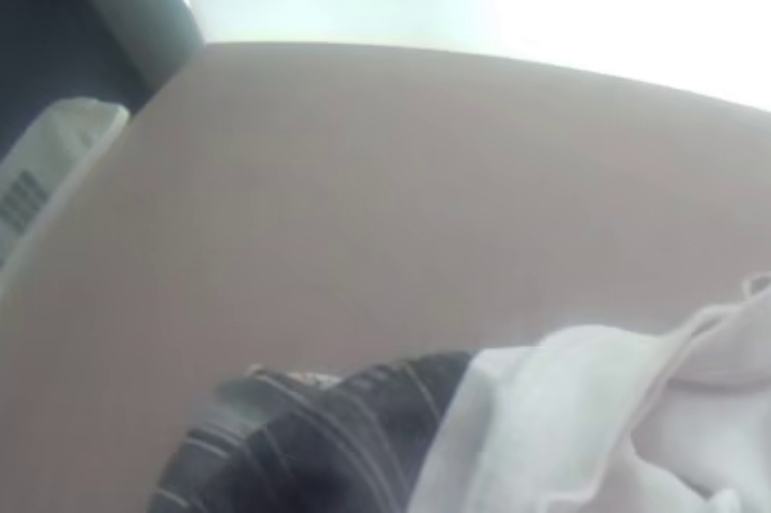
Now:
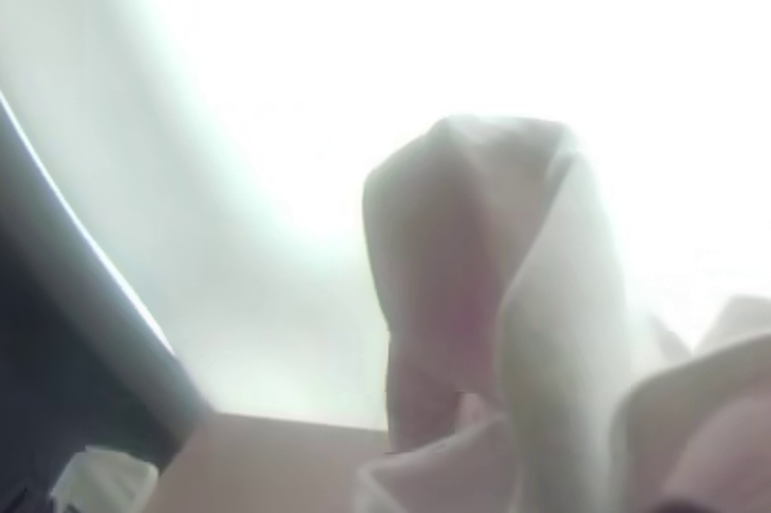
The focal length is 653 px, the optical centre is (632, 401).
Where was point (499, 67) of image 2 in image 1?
out of view
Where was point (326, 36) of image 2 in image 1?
out of view
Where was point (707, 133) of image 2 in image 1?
out of view
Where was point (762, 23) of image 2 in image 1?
out of view
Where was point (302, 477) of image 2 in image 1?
[316, 105]
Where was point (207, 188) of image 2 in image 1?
out of view
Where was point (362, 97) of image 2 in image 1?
out of view
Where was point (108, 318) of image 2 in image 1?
out of view
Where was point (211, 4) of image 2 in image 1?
out of view
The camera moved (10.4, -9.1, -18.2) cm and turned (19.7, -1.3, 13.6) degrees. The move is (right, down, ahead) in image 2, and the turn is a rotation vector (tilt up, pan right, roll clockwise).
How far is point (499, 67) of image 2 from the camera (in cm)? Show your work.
Same point in image 1: out of view, so can't triangulate
Depth ≈ 41.3 cm
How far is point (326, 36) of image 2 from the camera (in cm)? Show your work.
Same point in image 1: out of view, so can't triangulate
Depth ≈ 42.4 cm
